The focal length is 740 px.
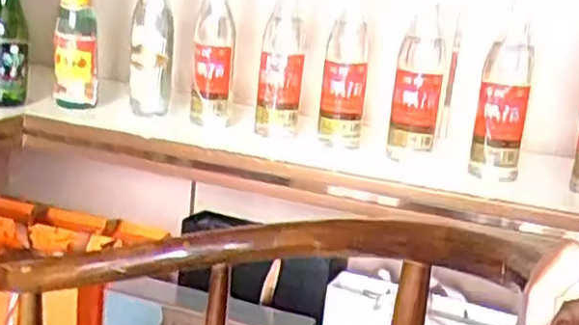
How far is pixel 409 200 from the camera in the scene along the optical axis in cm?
96.0

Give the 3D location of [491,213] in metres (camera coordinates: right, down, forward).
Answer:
(0.251, 0.064, 0.925)

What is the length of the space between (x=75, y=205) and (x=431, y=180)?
816 mm

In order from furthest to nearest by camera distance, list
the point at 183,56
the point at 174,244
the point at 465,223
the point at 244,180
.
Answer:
the point at 183,56 → the point at 244,180 → the point at 465,223 → the point at 174,244

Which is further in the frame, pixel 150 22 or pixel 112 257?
pixel 150 22

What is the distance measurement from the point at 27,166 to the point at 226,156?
25.83 inches

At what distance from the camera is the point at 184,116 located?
3.891ft

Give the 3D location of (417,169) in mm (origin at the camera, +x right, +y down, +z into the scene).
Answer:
(188, 10, 1094)

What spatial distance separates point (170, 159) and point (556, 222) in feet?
1.78

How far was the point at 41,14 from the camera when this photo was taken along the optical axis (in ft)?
5.34

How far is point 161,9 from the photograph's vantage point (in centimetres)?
116.3

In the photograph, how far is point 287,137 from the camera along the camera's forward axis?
44.56 inches

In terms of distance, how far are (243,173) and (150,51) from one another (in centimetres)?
27.3

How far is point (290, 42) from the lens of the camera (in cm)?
113.2

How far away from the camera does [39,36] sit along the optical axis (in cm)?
165.6

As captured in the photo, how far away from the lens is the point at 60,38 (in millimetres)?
1168

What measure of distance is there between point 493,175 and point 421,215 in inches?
5.15

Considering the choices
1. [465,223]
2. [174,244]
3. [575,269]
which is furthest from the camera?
[465,223]

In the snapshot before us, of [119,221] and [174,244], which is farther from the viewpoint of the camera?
[119,221]

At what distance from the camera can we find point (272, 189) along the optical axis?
41.21 inches

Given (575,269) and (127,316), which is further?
(127,316)

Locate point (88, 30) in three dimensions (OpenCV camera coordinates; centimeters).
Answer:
(-32.6, -21.4, 120.3)

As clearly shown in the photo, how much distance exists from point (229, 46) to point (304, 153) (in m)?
0.21
